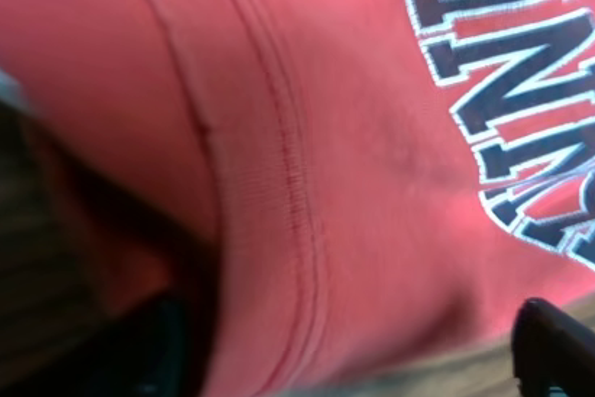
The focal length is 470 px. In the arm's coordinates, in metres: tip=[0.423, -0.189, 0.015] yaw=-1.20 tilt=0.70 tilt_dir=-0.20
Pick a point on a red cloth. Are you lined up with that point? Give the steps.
Red cloth: pixel (450, 96)
Where the gripper would land if it went straight down: (347, 313)
Error right in the image: about 0.023 m
Error up in the image: about 0.047 m
Image right, in the arm's axes = (cos(yaw), sin(yaw)) = (cos(-1.20), sin(-1.20)) = (0.362, -0.932)
Image up, in the arm's axes = (-sin(yaw), cos(yaw)) = (0.932, 0.362)
Move = error right * image right + error up * image up = 0.023 * (0.362, -0.932) + 0.047 * (0.932, 0.362) = (0.052, -0.004) m
New position = tip + move = (0.423, -0.189) + (0.052, -0.004) = (0.475, -0.193) m
Length of the move = sqrt(0.052^2 + (-0.004)^2) = 0.052 m
Lined up (within 0.02 m)? 0.052 >= 0.02, so no
